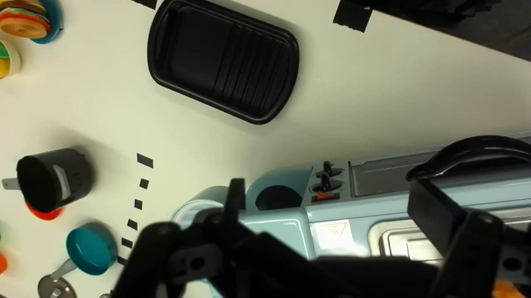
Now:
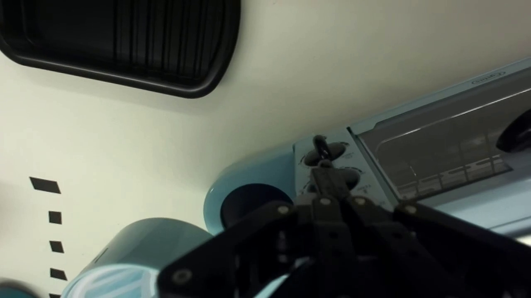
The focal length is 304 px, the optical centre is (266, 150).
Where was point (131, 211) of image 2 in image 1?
[195, 190]
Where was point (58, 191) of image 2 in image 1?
[151, 166]
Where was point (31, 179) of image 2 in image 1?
[138, 154]
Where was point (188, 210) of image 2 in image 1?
hidden
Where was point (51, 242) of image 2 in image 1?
[135, 200]
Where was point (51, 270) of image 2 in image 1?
[129, 220]
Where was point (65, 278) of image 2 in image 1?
[136, 228]
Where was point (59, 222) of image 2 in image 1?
[146, 187]
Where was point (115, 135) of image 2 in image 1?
[199, 137]
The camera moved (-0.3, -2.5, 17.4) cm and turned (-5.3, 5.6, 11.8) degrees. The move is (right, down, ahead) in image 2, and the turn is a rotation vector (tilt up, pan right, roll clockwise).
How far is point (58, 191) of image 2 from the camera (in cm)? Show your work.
Match in image 1: (151, 166)
Lens distortion: small
Without the rotation = (151, 166) rotated by (5.3, -5.6, -11.8) degrees = (119, 165)
Disparity in x = 119 - 58 = 61 px
Pixels from centre = 119 - 266 = -147 px
Depth = (focal length × move right - pixels from centre × move ahead) / disparity = (304 × (-0.3) - (-147) × 17.4) / 61 = (-91.2 - (-2557.8)) / 61 = 2466.6 / 61 = 40.4 cm
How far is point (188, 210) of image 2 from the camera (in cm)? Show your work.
Match in image 1: hidden, so can't triangulate
Depth ≈ 39.3 cm
